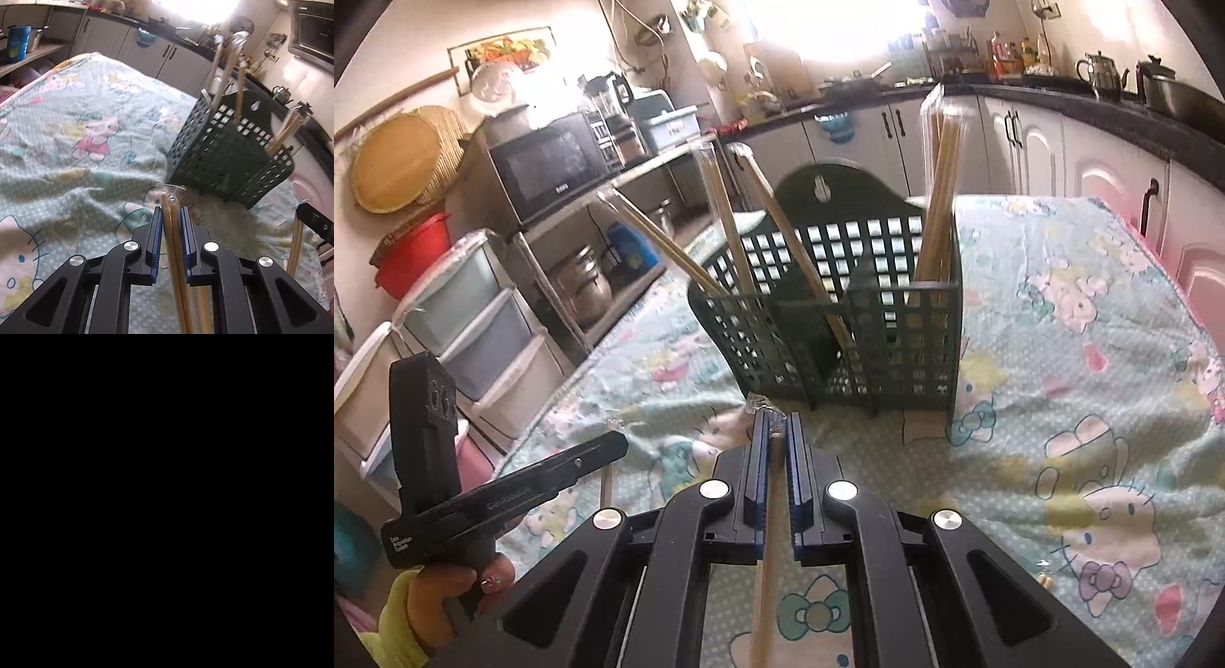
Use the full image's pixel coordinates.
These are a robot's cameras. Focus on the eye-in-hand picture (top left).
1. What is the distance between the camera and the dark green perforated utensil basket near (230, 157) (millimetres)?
222
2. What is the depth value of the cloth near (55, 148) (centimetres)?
19.4
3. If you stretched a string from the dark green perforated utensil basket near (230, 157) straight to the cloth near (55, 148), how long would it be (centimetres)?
22.9
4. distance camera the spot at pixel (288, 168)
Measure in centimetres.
23.5
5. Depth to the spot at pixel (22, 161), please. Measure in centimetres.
15.5
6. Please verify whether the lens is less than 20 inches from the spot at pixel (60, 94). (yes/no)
Yes.
